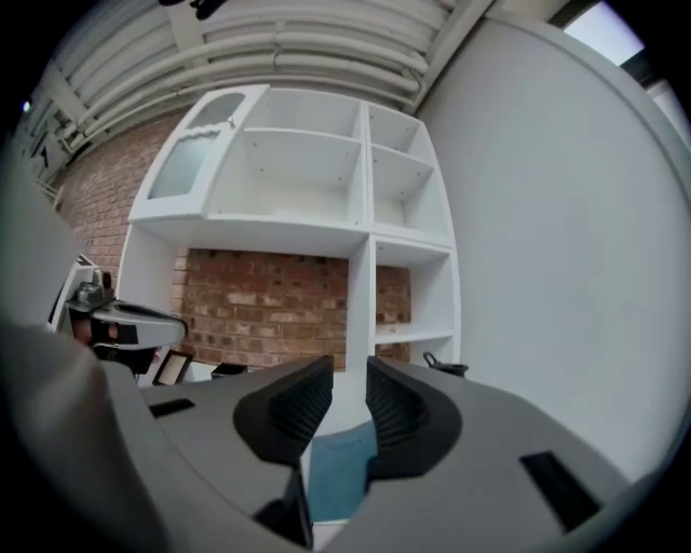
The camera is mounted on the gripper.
How far is point (x=405, y=296) beyond point (x=235, y=304) as seen from the camera?
A: 15.0 centimeters
B: 24.5 centimeters
A
Let me check the distance from point (x=405, y=296) to point (x=235, y=304).
A: 71.0 centimeters
B: 39.9 centimeters
A
Point (x=316, y=188) is how far from the camera?
A: 63.4 centimeters
B: 105.3 centimeters
A
If you measured straight from point (x=276, y=302) to point (x=383, y=277) with a ruler, what would you get?
A: 20.8 centimeters
B: 45.3 centimeters
C: 9.5 centimeters
D: 4.4 centimeters
B
